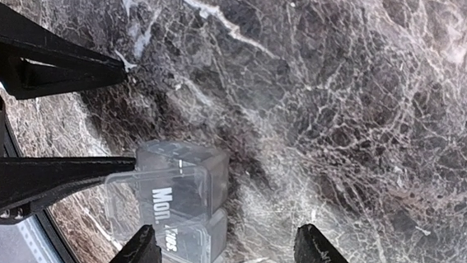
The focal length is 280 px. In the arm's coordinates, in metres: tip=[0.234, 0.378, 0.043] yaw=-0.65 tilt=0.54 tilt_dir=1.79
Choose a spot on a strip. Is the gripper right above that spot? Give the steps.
Strip: at (187, 205)
Spot straight below the gripper: (256, 203)
Gap right in the picture ≈ -0.020 m
Gap up in the picture ≈ 0.008 m
Picture right, in the arm's axes = (cos(yaw), sin(yaw)) = (cos(-0.65), sin(-0.65)) = (0.796, -0.605)
Picture up, in the arm's axes = (-sin(yaw), cos(yaw)) = (0.605, 0.796)
Move = gap right × picture right + gap up × picture up = -0.020 × (0.796, -0.605) + 0.008 × (0.605, 0.796) = (-0.011, 0.018) m
Target = tip + move = (0.234, 0.378) + (-0.011, 0.018) = (0.223, 0.396) m
Distance to move = √((-0.011)² + 0.018²) = 0.021 m
Lined up (within 0.02 m)? 0.021 ≥ 0.02, so no
